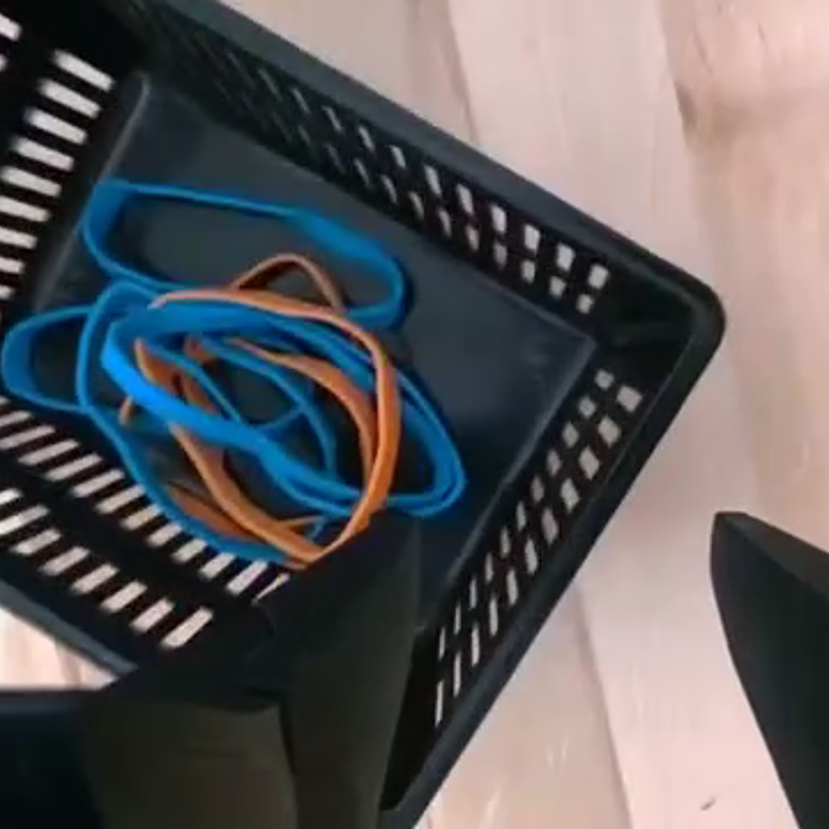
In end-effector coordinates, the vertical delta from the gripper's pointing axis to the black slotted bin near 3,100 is 66 millimetres up.
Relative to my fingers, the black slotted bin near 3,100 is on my left.
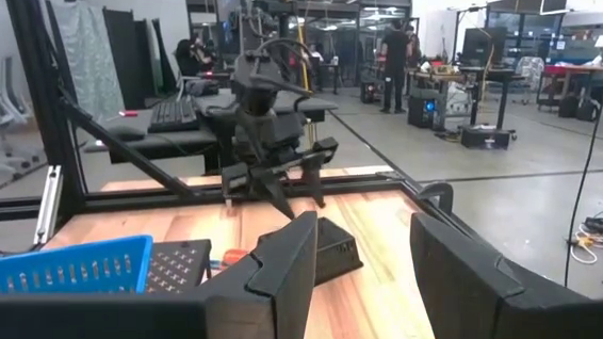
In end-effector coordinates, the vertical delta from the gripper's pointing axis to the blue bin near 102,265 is 103 millimetres down.
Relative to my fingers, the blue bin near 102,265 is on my left.
